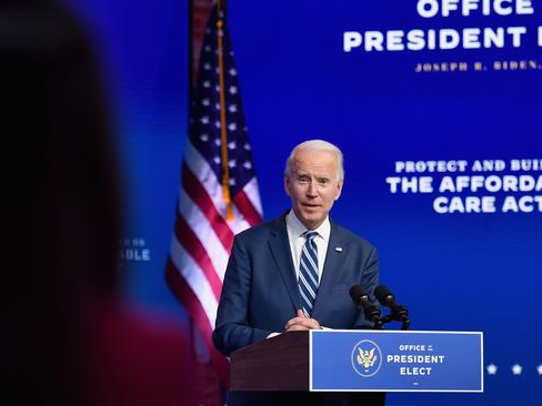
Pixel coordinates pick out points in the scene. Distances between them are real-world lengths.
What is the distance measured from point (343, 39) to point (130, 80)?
1400 millimetres

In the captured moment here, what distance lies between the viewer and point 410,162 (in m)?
13.6

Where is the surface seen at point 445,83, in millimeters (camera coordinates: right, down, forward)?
(1022, -697, 13693)

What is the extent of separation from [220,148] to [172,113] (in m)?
0.43

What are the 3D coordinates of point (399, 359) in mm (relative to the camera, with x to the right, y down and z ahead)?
(388, 476, 7101)

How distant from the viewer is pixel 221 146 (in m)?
14.1

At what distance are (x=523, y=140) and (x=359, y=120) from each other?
1000 millimetres

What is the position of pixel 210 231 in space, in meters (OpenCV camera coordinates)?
(-0.36, 0.17, 14.01)

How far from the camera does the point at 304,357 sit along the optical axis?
22.8 ft

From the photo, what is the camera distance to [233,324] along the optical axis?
26.7 ft

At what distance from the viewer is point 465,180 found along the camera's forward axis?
44.3 ft

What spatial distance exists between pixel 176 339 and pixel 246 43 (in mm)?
13015

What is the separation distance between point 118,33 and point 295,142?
1.44m

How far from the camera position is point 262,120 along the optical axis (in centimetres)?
1412

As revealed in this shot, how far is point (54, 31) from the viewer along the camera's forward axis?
1.22 metres

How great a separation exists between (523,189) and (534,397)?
3.92 ft

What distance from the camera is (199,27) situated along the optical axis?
1439cm

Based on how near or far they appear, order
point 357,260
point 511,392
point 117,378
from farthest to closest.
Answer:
point 511,392
point 357,260
point 117,378

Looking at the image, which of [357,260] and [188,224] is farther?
[188,224]

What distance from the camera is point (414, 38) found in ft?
44.9

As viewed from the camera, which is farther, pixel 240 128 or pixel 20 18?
pixel 240 128

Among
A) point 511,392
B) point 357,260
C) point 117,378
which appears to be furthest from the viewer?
point 511,392
